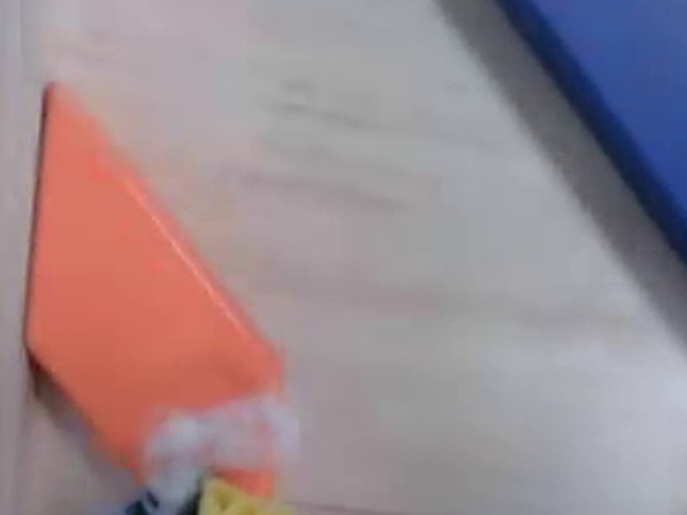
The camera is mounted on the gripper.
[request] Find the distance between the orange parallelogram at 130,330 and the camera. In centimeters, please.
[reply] The orange parallelogram at 130,330 sits about 12.2 cm away.
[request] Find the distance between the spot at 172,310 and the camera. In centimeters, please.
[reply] The spot at 172,310 sits about 12.2 cm away.
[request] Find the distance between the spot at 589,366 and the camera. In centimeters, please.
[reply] The spot at 589,366 sits about 13.0 cm away.
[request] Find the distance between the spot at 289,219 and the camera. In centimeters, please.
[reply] The spot at 289,219 sits about 12.5 cm away.
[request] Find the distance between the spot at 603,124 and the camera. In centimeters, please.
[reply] The spot at 603,124 sits about 12.5 cm away.
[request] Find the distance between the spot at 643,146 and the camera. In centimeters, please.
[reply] The spot at 643,146 sits about 12.4 cm away.
